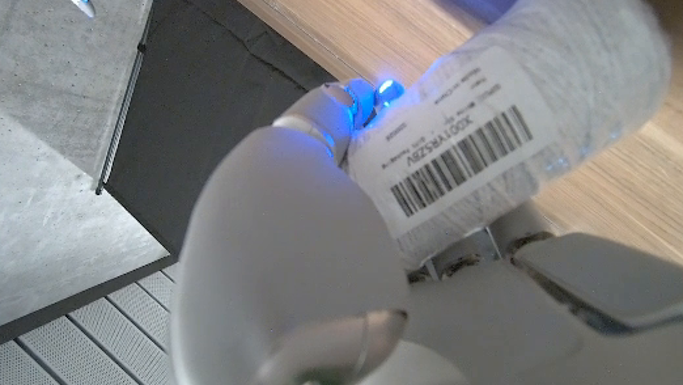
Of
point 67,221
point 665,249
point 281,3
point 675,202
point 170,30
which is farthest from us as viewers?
point 67,221

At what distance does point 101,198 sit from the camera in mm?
1268

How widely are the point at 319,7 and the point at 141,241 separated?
74.01 inches

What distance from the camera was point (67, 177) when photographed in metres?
1.074

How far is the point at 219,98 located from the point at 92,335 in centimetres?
130.0

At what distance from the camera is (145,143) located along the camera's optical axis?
1093mm

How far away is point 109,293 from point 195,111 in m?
1.261

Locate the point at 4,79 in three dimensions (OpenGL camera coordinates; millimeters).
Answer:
(-894, 274, -773)

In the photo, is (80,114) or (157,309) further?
(157,309)

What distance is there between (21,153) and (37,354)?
848 mm

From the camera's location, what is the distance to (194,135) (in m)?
1.018

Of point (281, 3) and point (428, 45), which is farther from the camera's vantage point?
point (281, 3)

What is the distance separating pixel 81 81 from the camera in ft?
3.085

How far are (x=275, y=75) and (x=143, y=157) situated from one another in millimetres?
631

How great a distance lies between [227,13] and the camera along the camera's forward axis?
91.5cm

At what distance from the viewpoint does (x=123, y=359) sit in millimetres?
1367

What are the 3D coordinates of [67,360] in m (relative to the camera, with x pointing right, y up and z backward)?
(-1.210, -0.683, -1.228)

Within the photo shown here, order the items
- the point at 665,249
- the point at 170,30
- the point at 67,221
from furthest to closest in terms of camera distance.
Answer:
the point at 67,221
the point at 170,30
the point at 665,249

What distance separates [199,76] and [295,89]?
1.163 feet

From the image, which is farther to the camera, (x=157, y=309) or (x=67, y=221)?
(x=157, y=309)

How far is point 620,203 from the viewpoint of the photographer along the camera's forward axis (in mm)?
212

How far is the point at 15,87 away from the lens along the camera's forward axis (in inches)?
31.50

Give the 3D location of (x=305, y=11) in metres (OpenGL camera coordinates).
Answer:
(-0.046, 0.209, -0.377)
